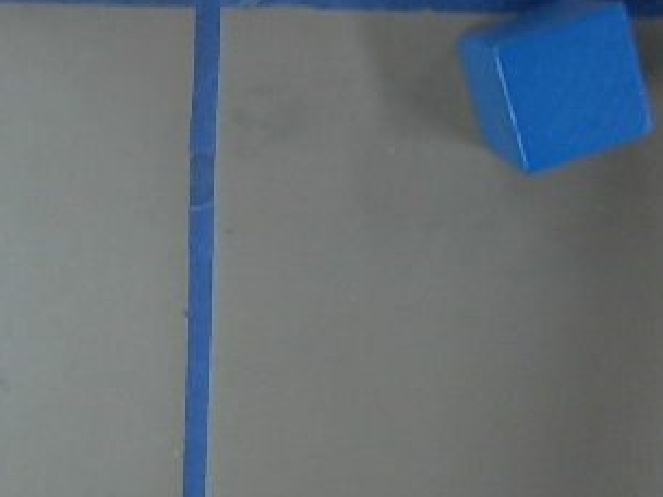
distance from camera to the spot at pixel (282, 358)? A rough figure will do. 43 cm.
In this picture, how far from the camera is the spot at pixel (118, 410)? A rough figure will do. 43 cm.
Can you tell how far the spot at pixel (171, 177) is from the camera? A rough figure will do. 41 cm.
